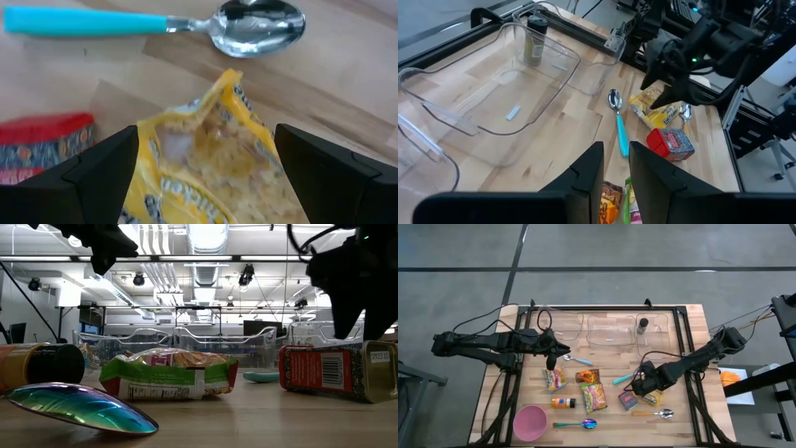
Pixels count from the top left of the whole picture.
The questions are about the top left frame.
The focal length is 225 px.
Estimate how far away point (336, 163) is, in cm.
7.4
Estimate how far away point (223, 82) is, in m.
0.12
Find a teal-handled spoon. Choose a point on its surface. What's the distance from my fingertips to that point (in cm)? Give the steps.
Where the fingertips would meet: at (213, 137), depth: about 10.9 cm
Teal-handled spoon: at (172, 23), depth: about 14.8 cm
Ahead = object depth - fingertip depth = 14.8 - 10.9 = 3.9 cm
Right of the fingertips: about -2.3 cm
Down from the fingertips: about -6.8 cm
Straight-line distance = sqrt(ahead^2 + right^2 + down^2) = sqrt(3.9^2 + (-2.3)^2 + (-6.8)^2) = 8.2 cm
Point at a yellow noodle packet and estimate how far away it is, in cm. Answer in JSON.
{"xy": [213, 151], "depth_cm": 12.4}
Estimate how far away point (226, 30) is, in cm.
14.5
